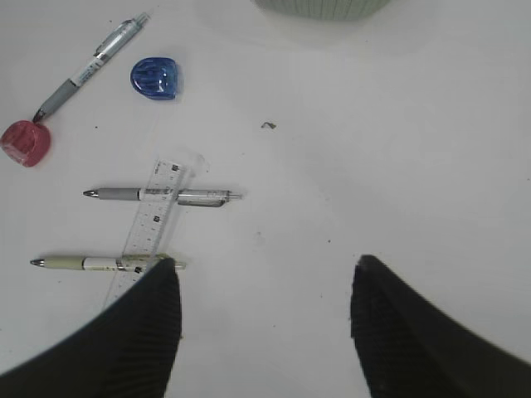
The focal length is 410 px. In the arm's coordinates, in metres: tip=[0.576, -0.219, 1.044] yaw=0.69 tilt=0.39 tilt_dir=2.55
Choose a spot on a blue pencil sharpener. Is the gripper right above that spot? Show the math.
Blue pencil sharpener: pixel (154, 79)
Going straight down, the gripper lands at: (290, 195)
Gap right in the image: about -0.124 m
Gap up in the image: about 0.107 m
Image right, in the arm's axes = (cos(yaw), sin(yaw)) = (cos(0.69), sin(0.69)) = (0.771, 0.637)
Image up, in the arm's axes = (-sin(yaw), cos(yaw)) = (-0.637, 0.771)
Move = gap right * image right + gap up * image up = -0.124 * (0.771, 0.637) + 0.107 * (-0.637, 0.771) = (-0.164, 0.004) m
New position = tip + move = (0.576, -0.219) + (-0.164, 0.004) = (0.412, -0.215) m
Length of the move = sqrt((-0.164)^2 + 0.004^2) = 0.164 m
Lined up (within 0.02 m)? 0.164 >= 0.02, so no
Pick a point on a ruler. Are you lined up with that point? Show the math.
Ruler: pixel (158, 215)
Going straight down, the gripper lands at: (290, 195)
Gap right in the image: about -0.120 m
Gap up in the image: about -0.019 m
Image right, in the arm's axes = (cos(yaw), sin(yaw)) = (cos(0.69), sin(0.69)) = (0.771, 0.637)
Image up, in the arm's axes = (-sin(yaw), cos(yaw)) = (-0.637, 0.771)
Move = gap right * image right + gap up * image up = -0.120 * (0.771, 0.637) + (-0.019) * (-0.637, 0.771) = (-0.080, -0.091) m
New position = tip + move = (0.576, -0.219) + (-0.080, -0.091) = (0.496, -0.310) m
Length of the move = sqrt((-0.080)^2 + (-0.091)^2) = 0.121 m
Lined up (within 0.02 m)? 0.121 >= 0.02, so no
